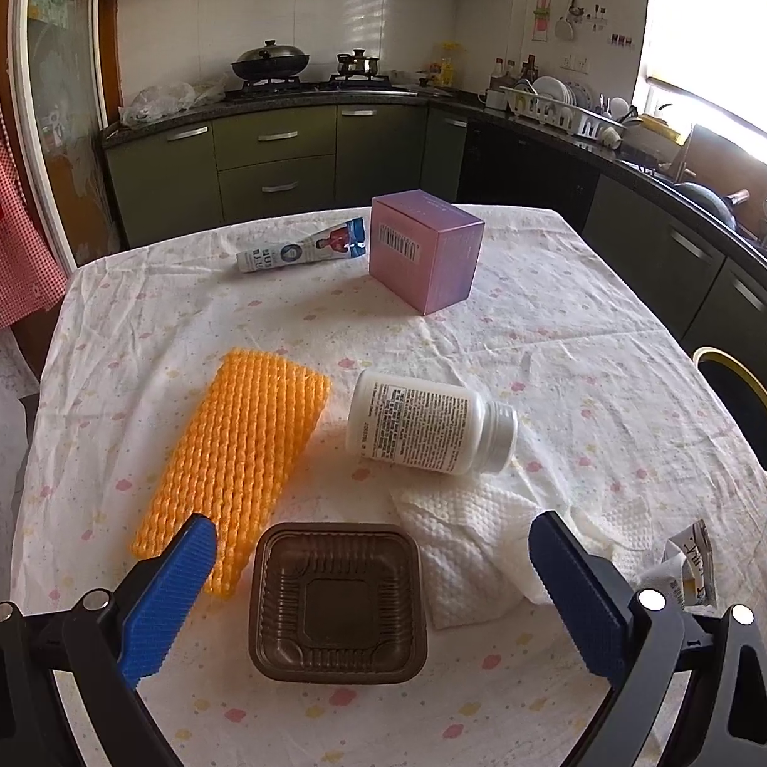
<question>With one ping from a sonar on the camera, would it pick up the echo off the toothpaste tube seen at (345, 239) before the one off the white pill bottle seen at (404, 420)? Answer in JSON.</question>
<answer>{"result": "no"}</answer>
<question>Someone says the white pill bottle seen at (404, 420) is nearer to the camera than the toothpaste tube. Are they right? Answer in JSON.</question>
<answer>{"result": "yes"}</answer>
